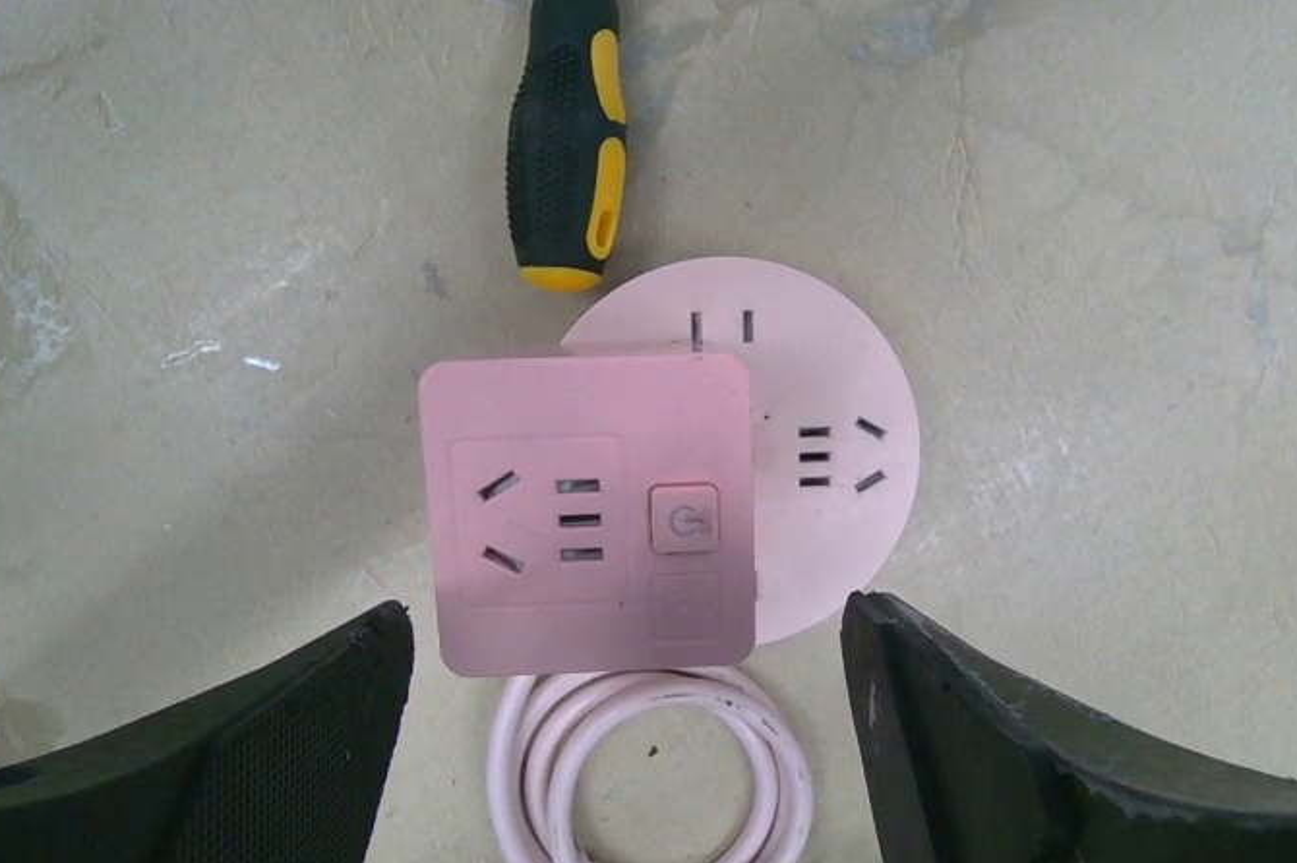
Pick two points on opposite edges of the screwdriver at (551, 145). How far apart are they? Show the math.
Physical span: about 2.7 cm
Opposite edges: (508, 145), (624, 145)
Span in the image = 624 - 508 = 116 px
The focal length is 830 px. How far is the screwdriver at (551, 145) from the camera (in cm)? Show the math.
Distance from the camera = focal length * physical span / span in the image = 830 * 2.7 / 116 = 19.3 cm
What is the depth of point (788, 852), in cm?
25.2
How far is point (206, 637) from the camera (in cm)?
23.8
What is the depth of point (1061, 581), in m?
0.251
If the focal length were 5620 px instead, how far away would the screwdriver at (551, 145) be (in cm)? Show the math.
Distance from the camera = focal length * physical span / span in the image = 5620 * 2.7 / 116 = 130.8 cm
